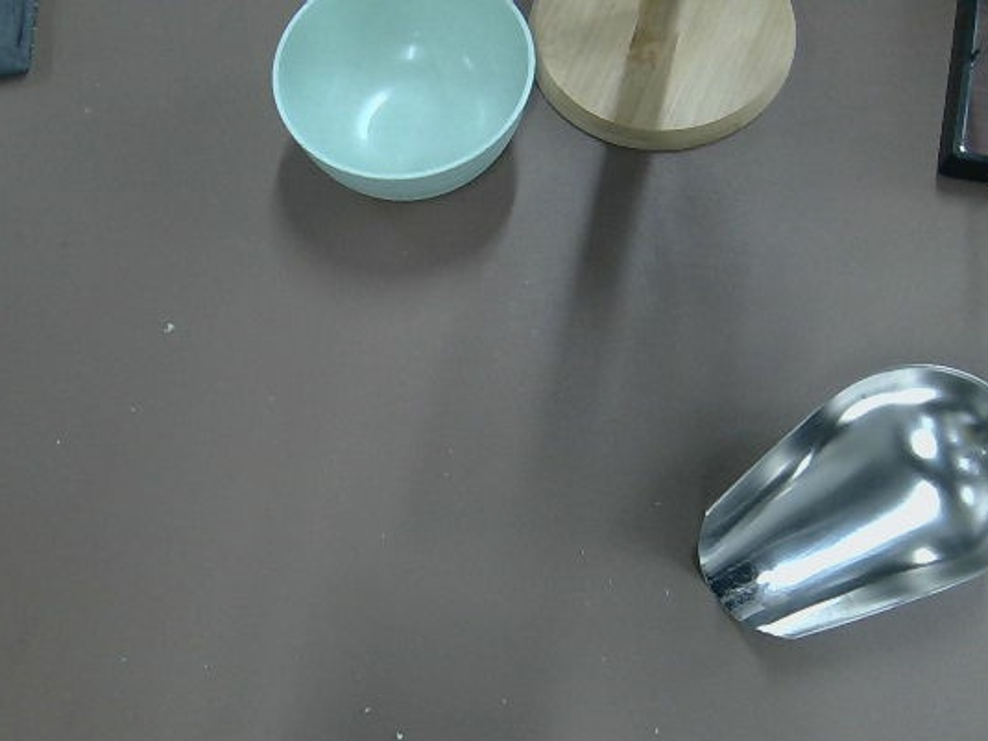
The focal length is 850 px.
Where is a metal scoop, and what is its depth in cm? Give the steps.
Pixel: (903, 488)
Opposite edges: (844, 389), (916, 597)
Apparent size = √((916 - 844)² + (597 - 389)²) = 220 px
Real size ≈ 9.7 cm
Depth = focal length · real size / apparent size = 850 · 9.7 / 220 = 37.5 cm
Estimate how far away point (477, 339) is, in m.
0.452
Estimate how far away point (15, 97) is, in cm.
52.1
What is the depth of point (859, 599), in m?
0.379
